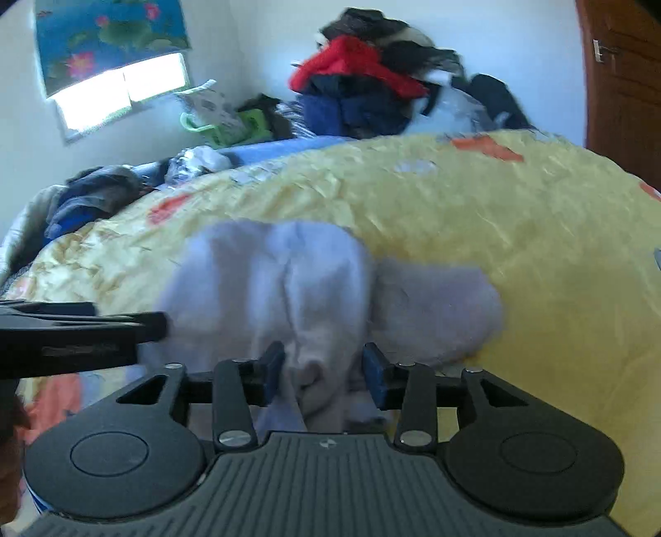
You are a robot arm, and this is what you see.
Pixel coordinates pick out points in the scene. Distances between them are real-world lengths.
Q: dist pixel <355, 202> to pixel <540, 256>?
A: Best guess: 210 millimetres.
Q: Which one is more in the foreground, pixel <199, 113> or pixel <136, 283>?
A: Pixel <136, 283> is in front.
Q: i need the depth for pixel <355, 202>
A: Depth: 347 millimetres.
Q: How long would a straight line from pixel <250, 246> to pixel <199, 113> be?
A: About 1984 millimetres.
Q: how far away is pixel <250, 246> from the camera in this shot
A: Around 234 millimetres.
